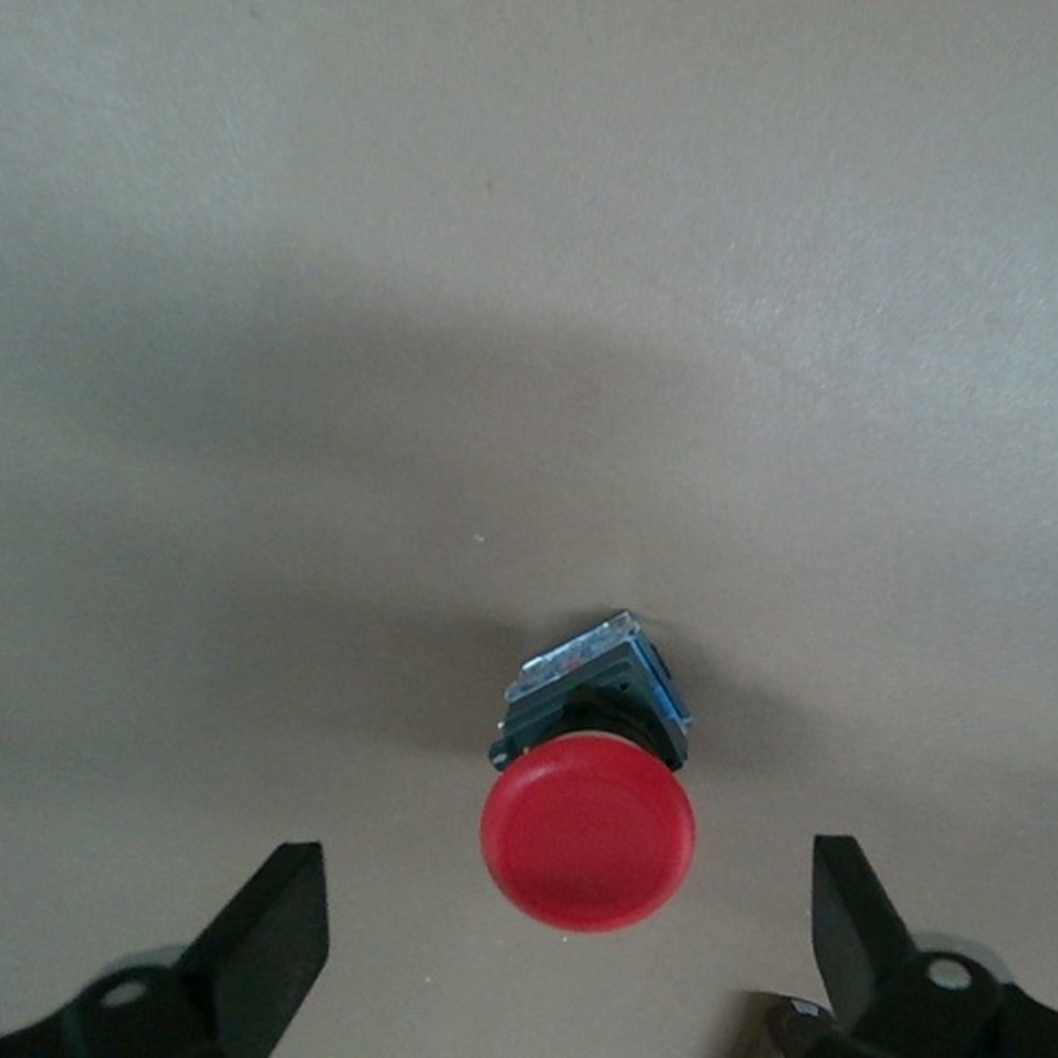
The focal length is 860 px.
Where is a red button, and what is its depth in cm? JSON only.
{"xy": [587, 821], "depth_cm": 14.9}
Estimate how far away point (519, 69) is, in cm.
19.2
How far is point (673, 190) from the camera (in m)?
0.20
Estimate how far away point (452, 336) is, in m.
0.20
